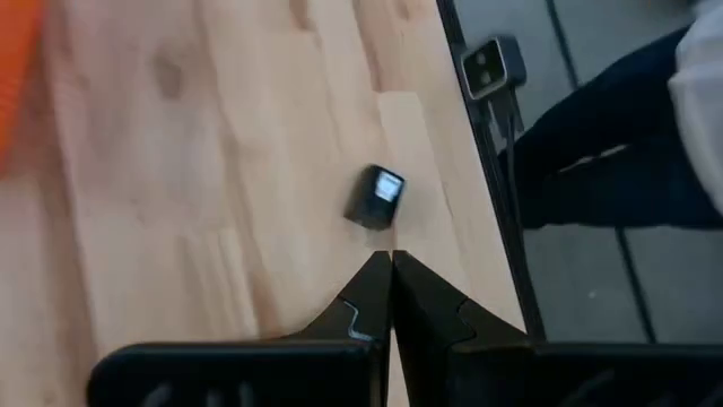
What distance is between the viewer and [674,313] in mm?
1411

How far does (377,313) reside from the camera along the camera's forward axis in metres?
0.067

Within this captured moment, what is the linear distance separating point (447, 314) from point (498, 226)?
0.315 meters

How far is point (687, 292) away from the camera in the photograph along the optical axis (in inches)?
54.50

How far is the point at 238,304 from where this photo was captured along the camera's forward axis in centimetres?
25.6

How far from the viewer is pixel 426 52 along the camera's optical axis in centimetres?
35.2

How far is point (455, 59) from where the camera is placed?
14.29 inches

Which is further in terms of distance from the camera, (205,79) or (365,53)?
(365,53)

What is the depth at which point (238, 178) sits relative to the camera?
0.267 m

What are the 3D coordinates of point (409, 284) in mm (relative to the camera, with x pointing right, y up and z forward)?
(10, -17, 82)

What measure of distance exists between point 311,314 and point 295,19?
238 millimetres

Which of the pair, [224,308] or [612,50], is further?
[612,50]

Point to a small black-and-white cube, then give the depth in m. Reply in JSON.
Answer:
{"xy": [375, 195], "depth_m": 0.267}

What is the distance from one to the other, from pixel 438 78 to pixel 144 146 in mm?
260

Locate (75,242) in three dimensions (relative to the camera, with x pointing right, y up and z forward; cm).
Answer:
(-17.6, -2.2, 22.0)

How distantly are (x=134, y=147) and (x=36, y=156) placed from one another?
51 millimetres

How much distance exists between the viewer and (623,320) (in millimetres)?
1430

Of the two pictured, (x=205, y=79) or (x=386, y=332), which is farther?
(x=205, y=79)
